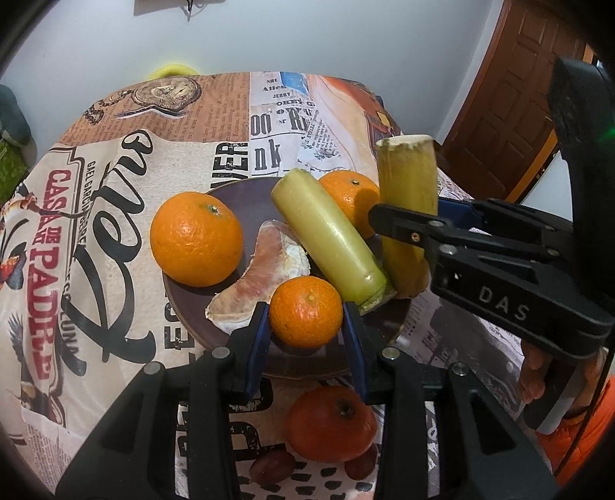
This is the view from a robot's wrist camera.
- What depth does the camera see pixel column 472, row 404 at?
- 5 cm
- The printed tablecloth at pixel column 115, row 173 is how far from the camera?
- 18 cm
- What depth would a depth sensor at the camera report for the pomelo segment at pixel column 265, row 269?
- 15 cm
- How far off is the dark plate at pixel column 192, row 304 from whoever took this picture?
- 13 cm
